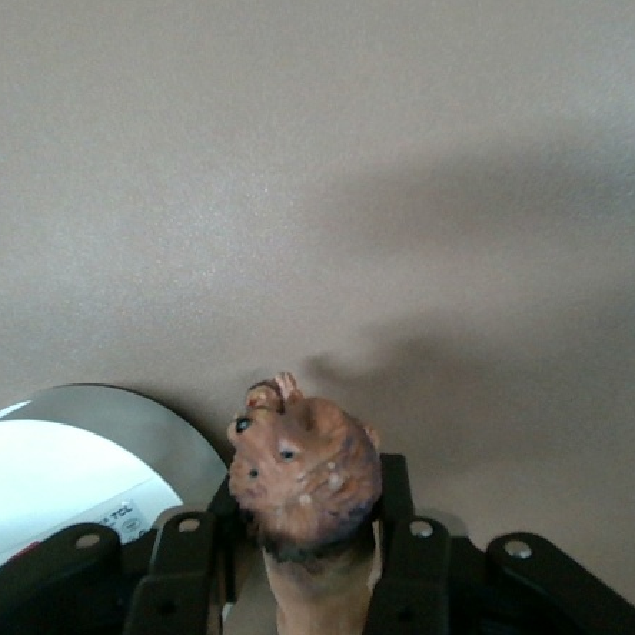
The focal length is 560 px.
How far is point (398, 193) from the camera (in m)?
0.188
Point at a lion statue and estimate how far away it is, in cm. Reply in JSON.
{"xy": [306, 469], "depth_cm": 11.7}
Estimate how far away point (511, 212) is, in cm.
18.7
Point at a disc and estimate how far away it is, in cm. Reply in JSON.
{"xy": [22, 499], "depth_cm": 17.5}
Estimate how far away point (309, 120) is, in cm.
18.6
